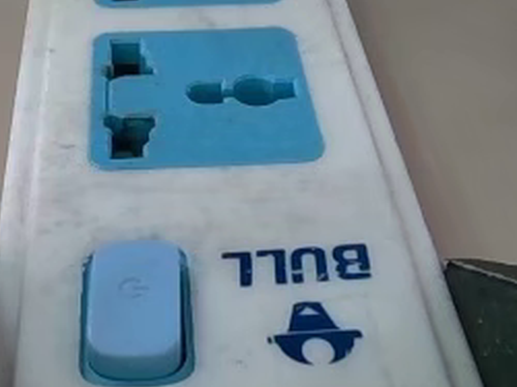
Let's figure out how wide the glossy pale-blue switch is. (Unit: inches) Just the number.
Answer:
0.5
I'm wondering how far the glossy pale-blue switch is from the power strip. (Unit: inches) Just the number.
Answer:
0.4
